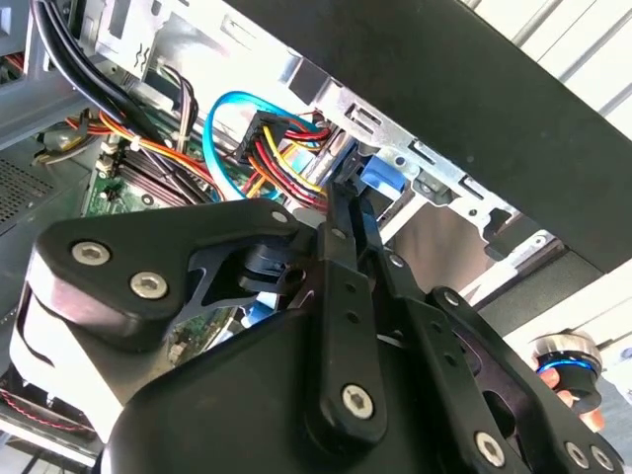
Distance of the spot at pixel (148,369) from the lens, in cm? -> The range from the camera to the spot at pixel (148,369) is 6.9 cm.
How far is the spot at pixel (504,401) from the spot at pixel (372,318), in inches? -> The distance separating the spot at pixel (504,401) and the spot at pixel (372,318) is roughly 1.6 in.
